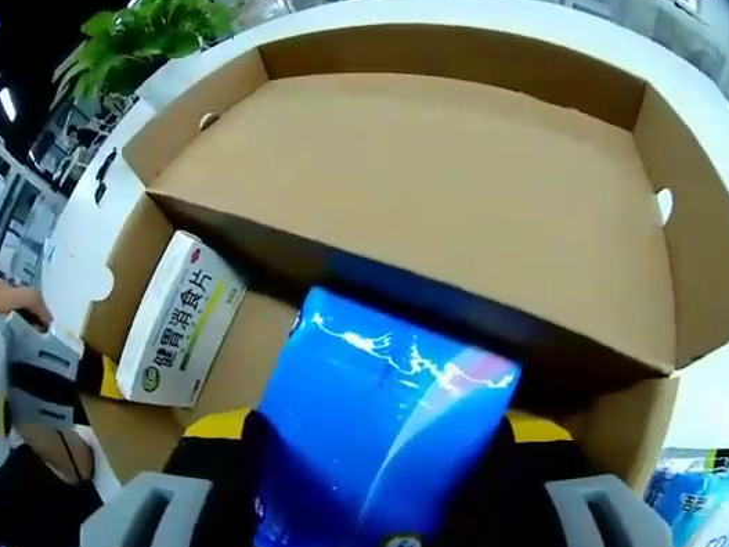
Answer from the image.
**Quick one: point (448, 114) nearer the lens than point (500, 258)?
1) Yes
2) No**
2

**How far from the camera would you say point (504, 319) is?
1) 0.113 metres
2) 0.076 metres**
2

**Estimate the camera's range to point (187, 100).
1) 0.164 metres
2) 0.083 metres**
1

